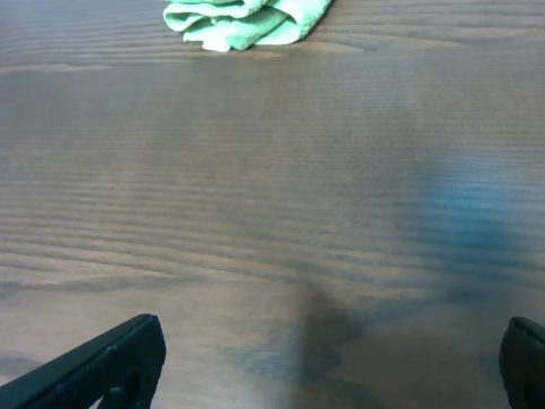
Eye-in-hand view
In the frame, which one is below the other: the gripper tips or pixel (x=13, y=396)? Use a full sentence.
Pixel (x=13, y=396) appears below the gripper tips in the frame.
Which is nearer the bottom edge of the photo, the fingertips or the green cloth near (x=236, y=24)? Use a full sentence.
The fingertips are nearer the bottom of the photo than the green cloth near (x=236, y=24).
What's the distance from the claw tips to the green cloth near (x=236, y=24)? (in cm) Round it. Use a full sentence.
The distance separating the green cloth near (x=236, y=24) from the fingertips is 27 cm.
